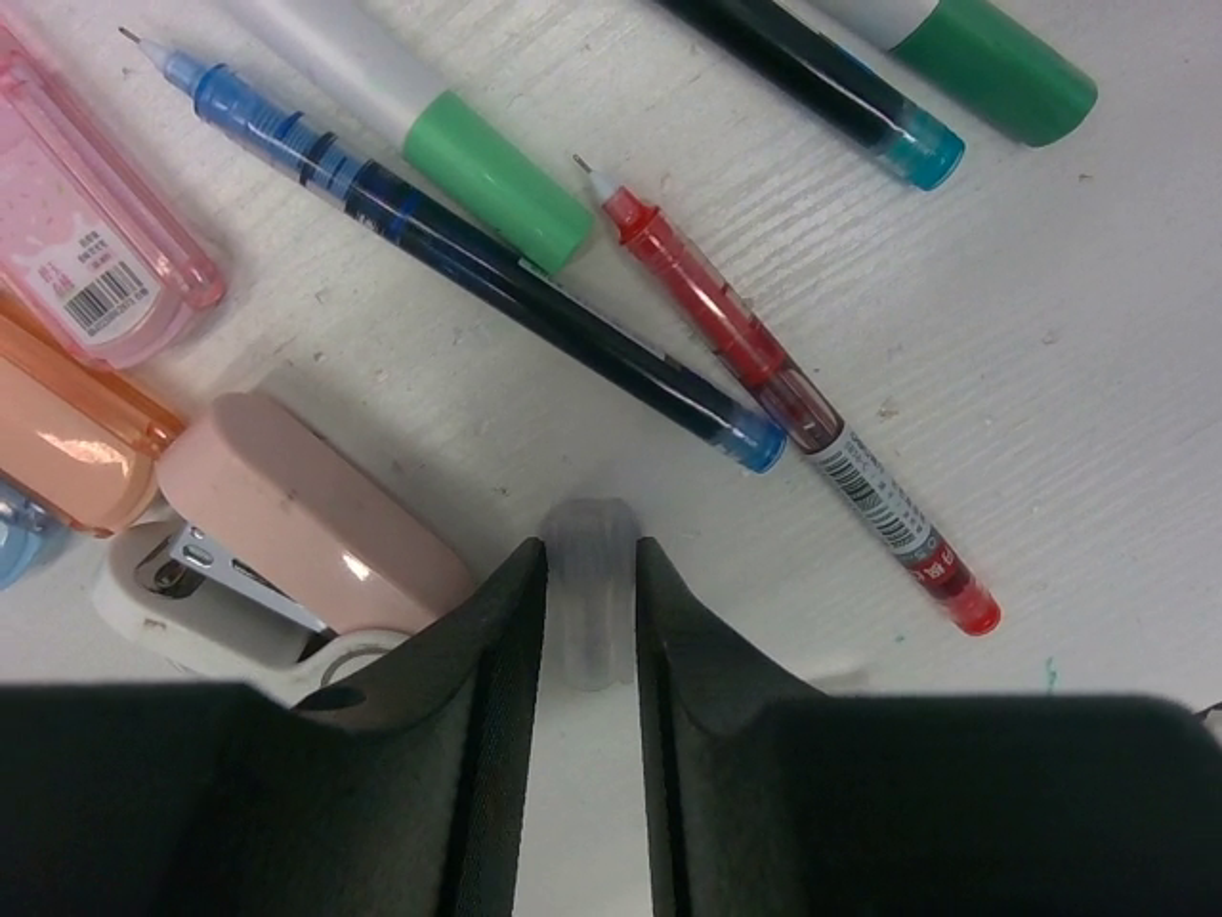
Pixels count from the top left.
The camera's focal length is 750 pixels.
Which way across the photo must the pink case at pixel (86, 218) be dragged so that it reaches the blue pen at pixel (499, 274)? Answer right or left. right
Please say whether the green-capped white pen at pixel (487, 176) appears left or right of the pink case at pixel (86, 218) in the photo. right
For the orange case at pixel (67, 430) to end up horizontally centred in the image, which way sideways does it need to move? right
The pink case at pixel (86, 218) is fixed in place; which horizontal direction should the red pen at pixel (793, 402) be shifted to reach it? left
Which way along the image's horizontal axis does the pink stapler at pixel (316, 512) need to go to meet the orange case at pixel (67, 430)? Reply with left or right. left
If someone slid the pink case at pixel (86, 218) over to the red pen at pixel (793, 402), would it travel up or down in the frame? down
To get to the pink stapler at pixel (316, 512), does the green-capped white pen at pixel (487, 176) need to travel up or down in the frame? down
